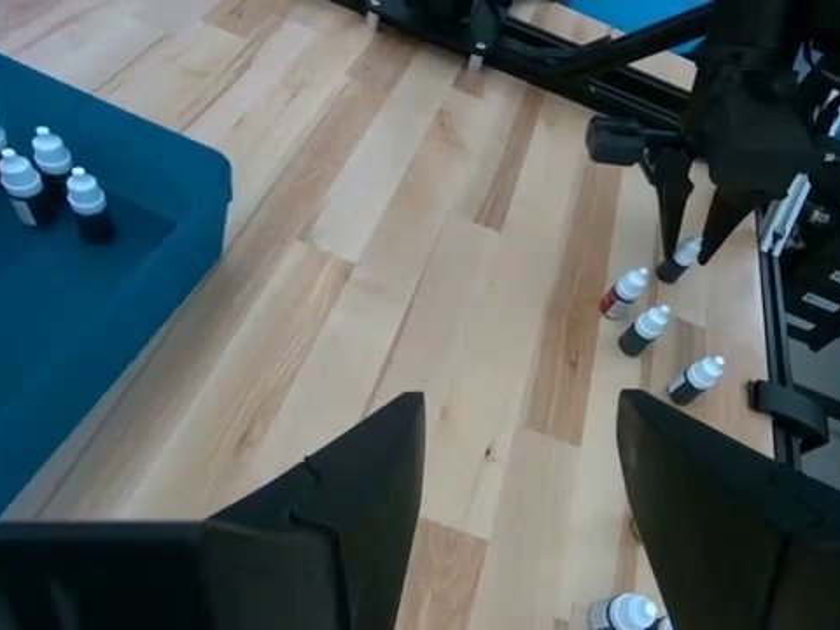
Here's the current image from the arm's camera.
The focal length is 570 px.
How far forward, along the gripper's axis, is the tiny white-capped bottle located at <83, 191> from the tips of the jaws? I need it in millimetres. Just the number.
223
Relative to my gripper, is the tiny white-capped bottle located at <83, 191> on the left or the right?
left
